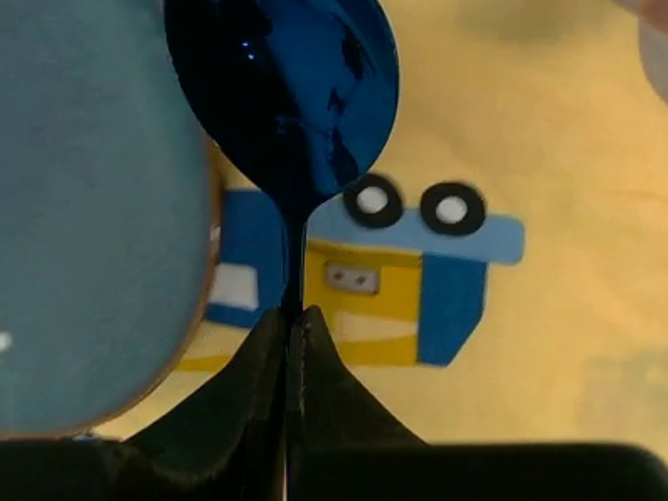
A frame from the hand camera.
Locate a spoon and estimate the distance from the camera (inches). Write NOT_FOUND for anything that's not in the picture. (280, 59), 4.6 in
